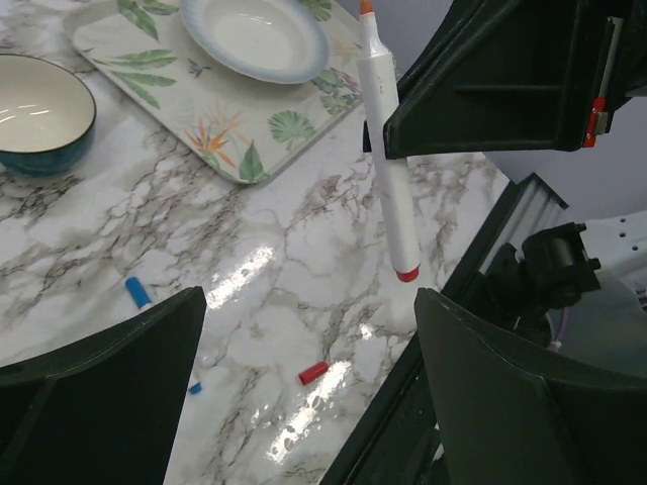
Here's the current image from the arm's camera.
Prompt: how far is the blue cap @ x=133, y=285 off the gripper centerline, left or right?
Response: left: 173 millimetres

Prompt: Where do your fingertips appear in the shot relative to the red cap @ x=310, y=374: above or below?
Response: above

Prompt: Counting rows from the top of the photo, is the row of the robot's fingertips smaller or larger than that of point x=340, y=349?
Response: smaller

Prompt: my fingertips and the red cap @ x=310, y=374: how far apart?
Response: approximately 273 millimetres

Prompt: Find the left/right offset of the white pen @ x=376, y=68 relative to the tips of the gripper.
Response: right: 24 millimetres

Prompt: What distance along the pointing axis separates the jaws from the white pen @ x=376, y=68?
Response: approximately 54 millimetres

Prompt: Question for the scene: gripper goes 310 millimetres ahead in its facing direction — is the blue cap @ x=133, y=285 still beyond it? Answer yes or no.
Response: no

